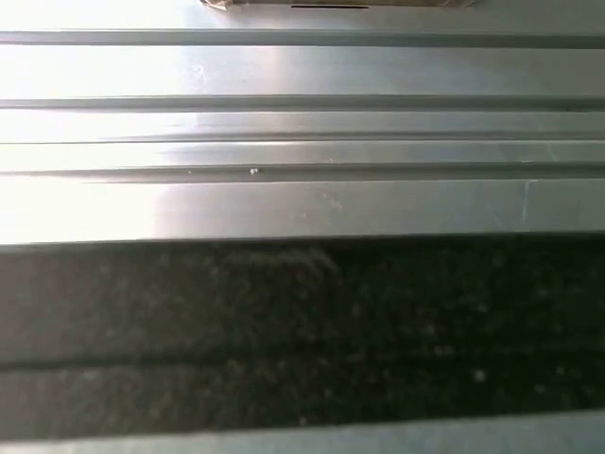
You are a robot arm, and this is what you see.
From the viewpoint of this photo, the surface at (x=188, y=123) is 206 mm away.
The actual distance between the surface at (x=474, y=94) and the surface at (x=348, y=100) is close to 74 mm.
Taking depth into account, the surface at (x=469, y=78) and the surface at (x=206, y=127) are 154 mm apart.
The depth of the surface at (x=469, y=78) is 217 mm.
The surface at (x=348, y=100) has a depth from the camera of 212 mm.
